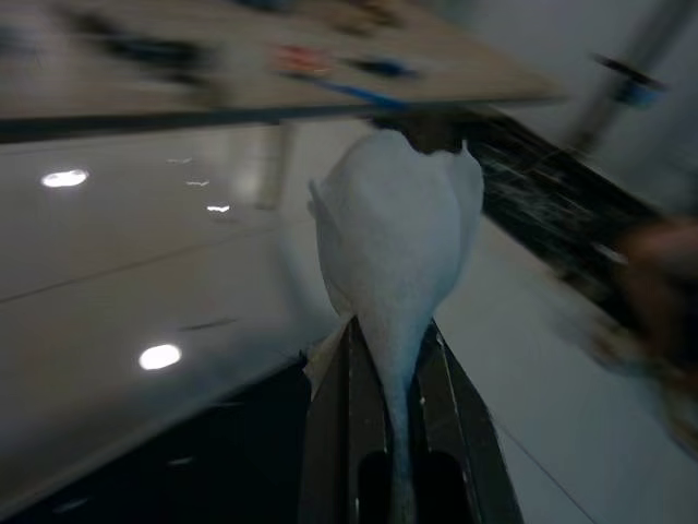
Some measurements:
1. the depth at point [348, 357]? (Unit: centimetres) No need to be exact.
~8 centimetres
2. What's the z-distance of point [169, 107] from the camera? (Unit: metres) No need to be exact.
~0.32 metres
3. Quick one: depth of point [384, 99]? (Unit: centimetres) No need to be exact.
~45 centimetres
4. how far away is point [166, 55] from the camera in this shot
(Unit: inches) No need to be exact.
~15 inches
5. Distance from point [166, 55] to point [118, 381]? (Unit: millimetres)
~721 millimetres
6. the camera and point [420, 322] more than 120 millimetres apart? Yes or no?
no
